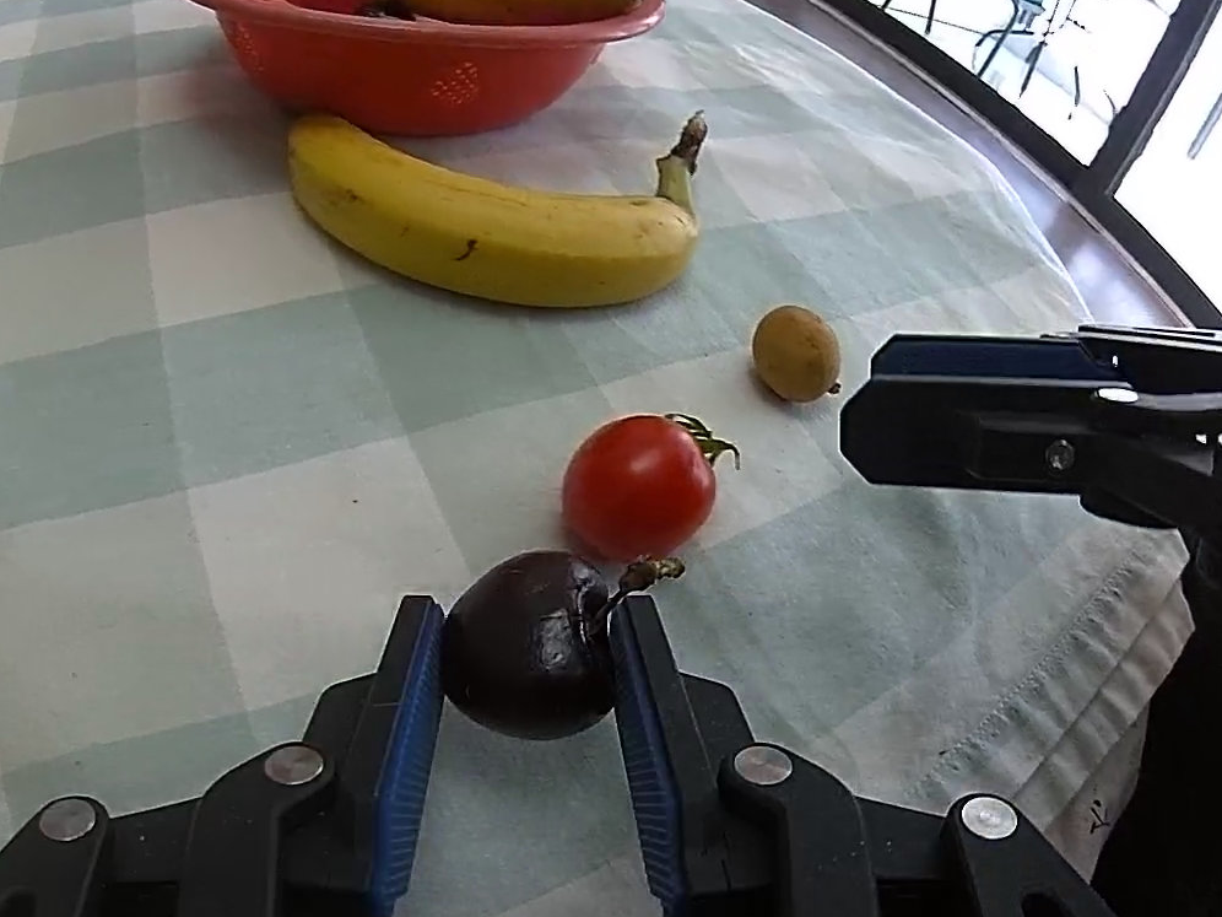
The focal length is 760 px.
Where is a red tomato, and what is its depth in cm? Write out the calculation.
Position in the image: (638, 487)
Edge pixels: (574, 454), (705, 521)
Apparent size = sqrt((705 - 574)^2 + (521 - 454)^2) = 147 px
True size: about 3.2 cm
Distance = focal length * true size / apparent size = 760 * 3.2 / 147 = 16.5 cm
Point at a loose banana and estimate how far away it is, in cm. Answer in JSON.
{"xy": [488, 217], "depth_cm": 19.8}
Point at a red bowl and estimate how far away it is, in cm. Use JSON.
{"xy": [415, 48], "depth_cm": 21.4}
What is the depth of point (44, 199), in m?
0.211
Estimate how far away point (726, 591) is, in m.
0.170
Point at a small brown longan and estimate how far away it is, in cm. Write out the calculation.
Position in the image: (794, 351)
Edge pixels: (796, 306), (796, 404)
Apparent size = 404 - 306 = 98 px
True size: about 2.8 cm
Distance = focal length * true size / apparent size = 760 * 2.8 / 98 = 21.7 cm
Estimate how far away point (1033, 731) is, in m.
0.149
